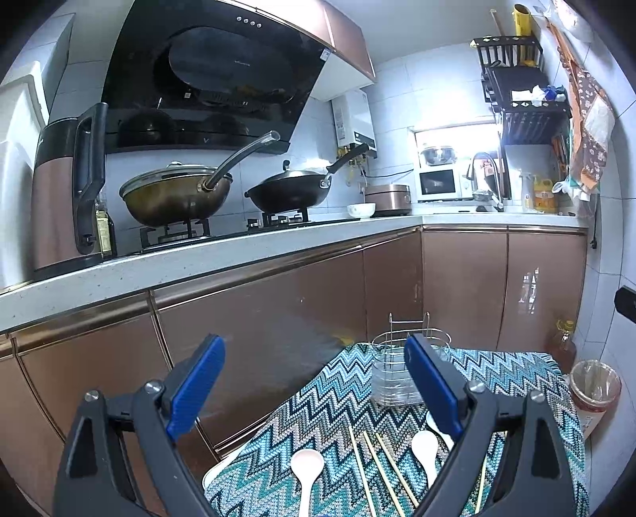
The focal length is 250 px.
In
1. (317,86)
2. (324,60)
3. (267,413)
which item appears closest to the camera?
(267,413)

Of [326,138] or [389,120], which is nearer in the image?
[326,138]

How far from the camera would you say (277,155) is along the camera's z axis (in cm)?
116.0

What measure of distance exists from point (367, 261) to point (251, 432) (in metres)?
0.563

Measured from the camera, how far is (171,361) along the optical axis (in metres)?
0.312

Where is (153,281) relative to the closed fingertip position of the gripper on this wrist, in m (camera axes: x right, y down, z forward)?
(-0.226, -0.016, 0.159)

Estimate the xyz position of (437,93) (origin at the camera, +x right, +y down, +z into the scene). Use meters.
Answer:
(0.917, -1.297, 1.298)

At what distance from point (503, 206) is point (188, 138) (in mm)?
1776

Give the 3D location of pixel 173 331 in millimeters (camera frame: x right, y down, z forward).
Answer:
(-213, 97, 318)

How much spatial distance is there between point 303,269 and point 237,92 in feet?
2.225

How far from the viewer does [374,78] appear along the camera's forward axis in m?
1.101

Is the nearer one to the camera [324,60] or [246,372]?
[246,372]

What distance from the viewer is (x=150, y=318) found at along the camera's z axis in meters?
0.290

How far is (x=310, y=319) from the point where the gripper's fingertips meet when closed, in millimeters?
426

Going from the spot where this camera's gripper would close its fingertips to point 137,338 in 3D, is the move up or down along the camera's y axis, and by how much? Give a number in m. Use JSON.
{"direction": "down", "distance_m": 0.067}

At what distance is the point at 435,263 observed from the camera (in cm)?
113.0

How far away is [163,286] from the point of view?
305 millimetres

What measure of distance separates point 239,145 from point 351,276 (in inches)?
29.56

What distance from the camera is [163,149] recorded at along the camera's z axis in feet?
2.384

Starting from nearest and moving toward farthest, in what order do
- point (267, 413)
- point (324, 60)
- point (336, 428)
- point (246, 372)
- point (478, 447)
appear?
point (478, 447) → point (336, 428) → point (246, 372) → point (267, 413) → point (324, 60)

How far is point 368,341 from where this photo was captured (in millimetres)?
767

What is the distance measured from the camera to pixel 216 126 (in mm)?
800

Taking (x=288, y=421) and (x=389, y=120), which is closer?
(x=288, y=421)

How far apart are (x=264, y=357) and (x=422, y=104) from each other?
1.927 m

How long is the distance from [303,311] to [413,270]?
718 mm

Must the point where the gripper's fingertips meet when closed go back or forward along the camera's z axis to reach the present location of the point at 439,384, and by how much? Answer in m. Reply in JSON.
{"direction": "back", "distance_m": 0.055}

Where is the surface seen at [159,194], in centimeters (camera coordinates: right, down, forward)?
(-35.5, -16.9, 46.1)
